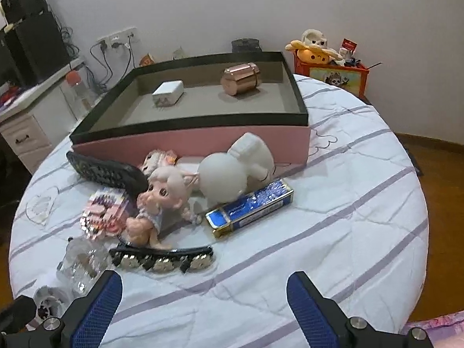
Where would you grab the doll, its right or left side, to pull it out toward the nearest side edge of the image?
Left
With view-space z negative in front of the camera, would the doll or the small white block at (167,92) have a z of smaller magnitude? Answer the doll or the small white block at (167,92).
The doll
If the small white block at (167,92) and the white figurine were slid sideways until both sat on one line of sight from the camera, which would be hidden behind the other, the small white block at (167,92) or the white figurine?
The small white block
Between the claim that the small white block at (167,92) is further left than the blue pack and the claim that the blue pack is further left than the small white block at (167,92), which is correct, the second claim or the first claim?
The first claim
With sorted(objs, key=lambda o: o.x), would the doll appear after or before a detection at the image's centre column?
Before
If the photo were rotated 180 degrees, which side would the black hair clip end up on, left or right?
Right
